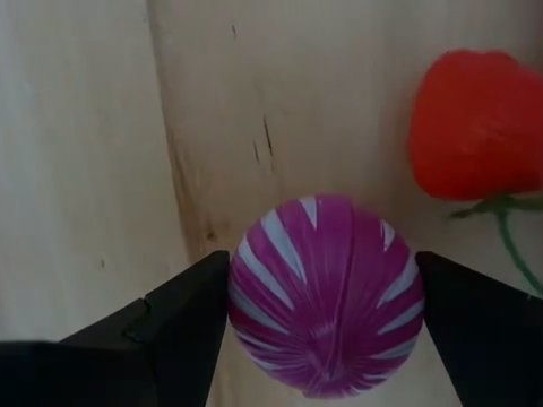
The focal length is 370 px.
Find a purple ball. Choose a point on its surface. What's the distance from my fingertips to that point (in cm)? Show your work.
Where the fingertips would meet: pixel (324, 271), depth: about 11.0 cm
Purple ball: pixel (326, 286), depth: about 8.6 cm
Ahead = object depth - fingertip depth = 8.6 - 11.0 = -2.4 cm
Right of the fingertips: about -0.2 cm
Down from the fingertips: about 0.0 cm
Total distance = sqrt(ahead^2 + right^2 + down^2) = sqrt((-2.4)^2 + (-0.2)^2 + 0.0^2) = 2.4 cm
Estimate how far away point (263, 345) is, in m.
0.090
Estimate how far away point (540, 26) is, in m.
0.105
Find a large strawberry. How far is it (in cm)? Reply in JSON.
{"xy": [494, 120], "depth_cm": 8.4}
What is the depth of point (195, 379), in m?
0.079
